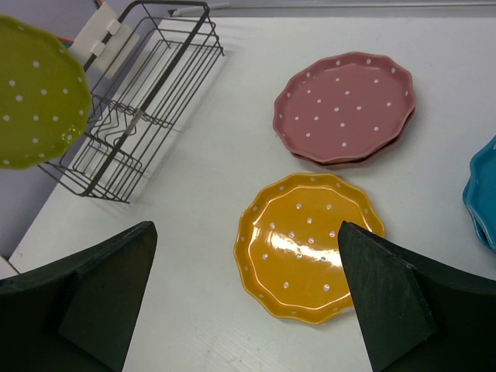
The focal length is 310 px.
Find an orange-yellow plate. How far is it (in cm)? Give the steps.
Location: (310, 245)
Edge pixels: (272, 316), (335, 175)
Apparent size = sqrt((335 - 272)^2 + (316 - 175)^2) = 154 px
Physical size: about 19.7 cm
Distance from the camera = focal length * physical size / apparent size = 310 * 19.7 / 154 = 39.7 cm
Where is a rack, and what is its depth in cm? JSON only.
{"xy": [147, 101], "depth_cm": 49.9}
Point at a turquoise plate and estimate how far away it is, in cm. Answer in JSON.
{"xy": [482, 193], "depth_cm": 31.4}
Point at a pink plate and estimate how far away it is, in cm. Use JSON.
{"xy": [345, 105], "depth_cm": 44.6}
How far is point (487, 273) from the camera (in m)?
0.316
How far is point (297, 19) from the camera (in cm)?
58.8
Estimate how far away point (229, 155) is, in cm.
52.3
